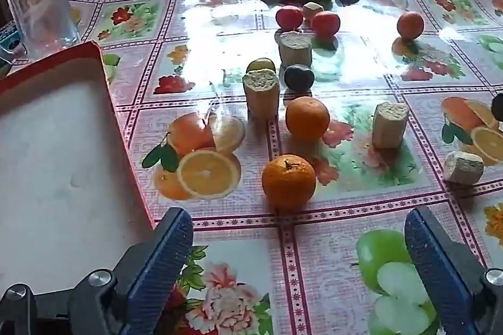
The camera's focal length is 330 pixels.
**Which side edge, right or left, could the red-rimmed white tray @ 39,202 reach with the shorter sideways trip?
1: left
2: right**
1

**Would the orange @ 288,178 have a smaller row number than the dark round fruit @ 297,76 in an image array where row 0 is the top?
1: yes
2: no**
2

